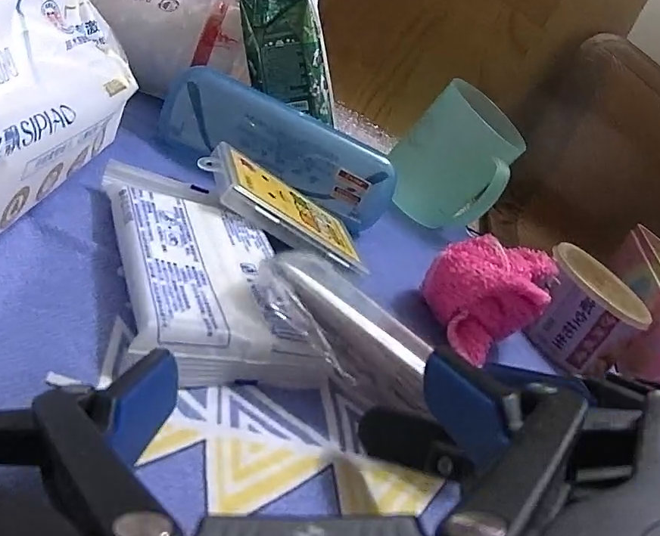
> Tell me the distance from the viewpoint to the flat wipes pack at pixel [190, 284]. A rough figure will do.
0.20 metres.
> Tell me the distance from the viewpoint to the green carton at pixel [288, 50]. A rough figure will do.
0.33 metres.
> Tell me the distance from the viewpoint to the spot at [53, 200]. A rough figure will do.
0.21 metres.
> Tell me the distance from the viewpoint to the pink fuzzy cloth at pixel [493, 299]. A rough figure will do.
0.28 metres.
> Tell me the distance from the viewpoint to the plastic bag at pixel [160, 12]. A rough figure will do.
0.33 metres.
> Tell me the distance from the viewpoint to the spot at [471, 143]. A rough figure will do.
0.40 metres.
